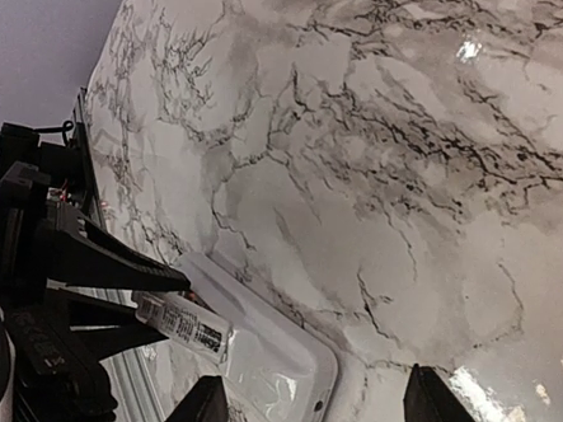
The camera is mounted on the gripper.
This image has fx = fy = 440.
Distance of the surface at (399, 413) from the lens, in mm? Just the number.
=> 147
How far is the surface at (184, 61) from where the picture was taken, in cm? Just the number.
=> 34.2
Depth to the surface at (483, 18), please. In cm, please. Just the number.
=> 13.6
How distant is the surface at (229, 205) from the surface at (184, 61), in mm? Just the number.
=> 157
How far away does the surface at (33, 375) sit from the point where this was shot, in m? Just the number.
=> 0.103
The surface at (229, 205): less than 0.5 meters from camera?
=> Yes
